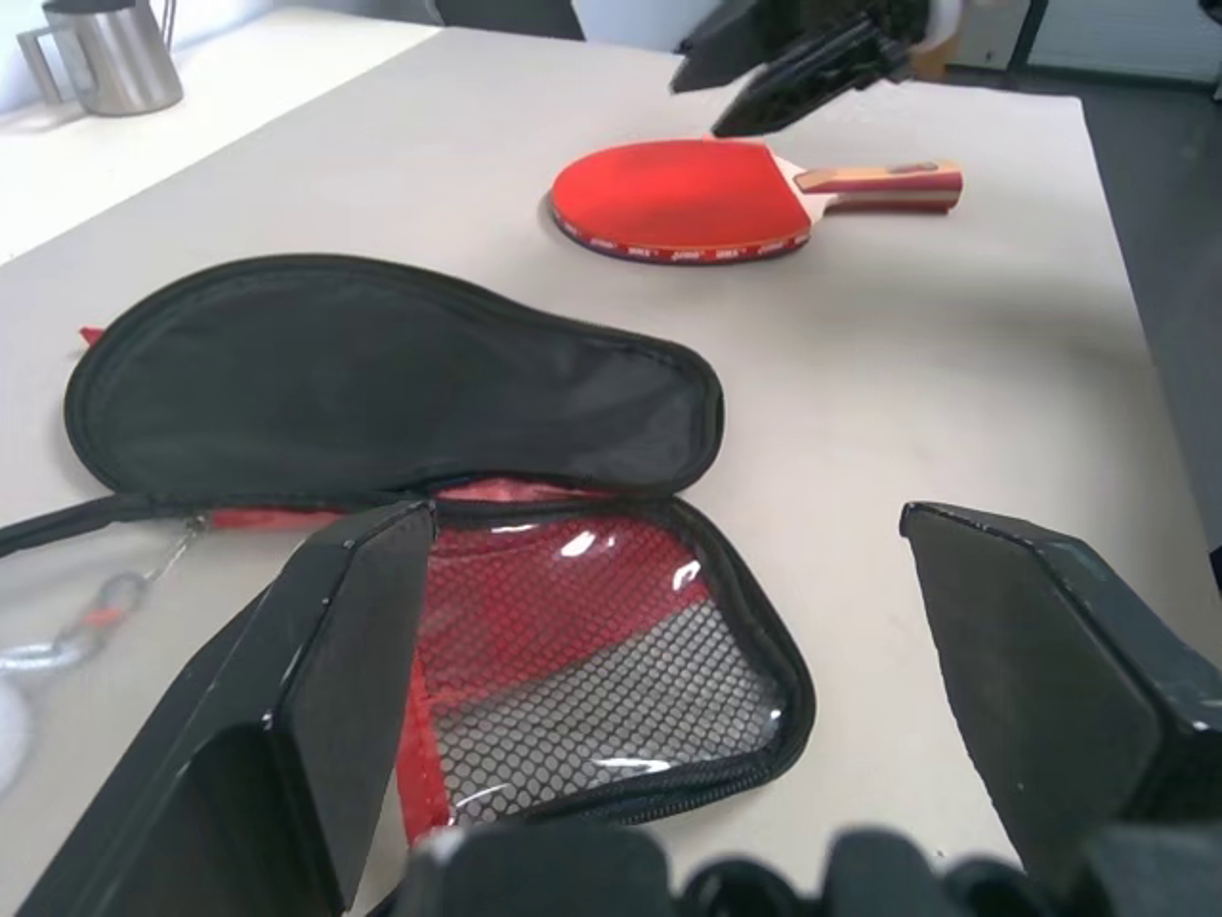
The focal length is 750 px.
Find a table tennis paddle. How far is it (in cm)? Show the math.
Location: (663, 201)
Edge pixels: (550, 201), (957, 201)
Size in the image = 957 - 550 = 407 px
Physical size ≈ 24.5 cm
Distance = focal length · physical size / size in the image = 750 · 24.5 / 407 = 45.1 cm
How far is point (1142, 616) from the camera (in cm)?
6.6
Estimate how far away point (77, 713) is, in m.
0.220
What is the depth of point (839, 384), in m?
0.342
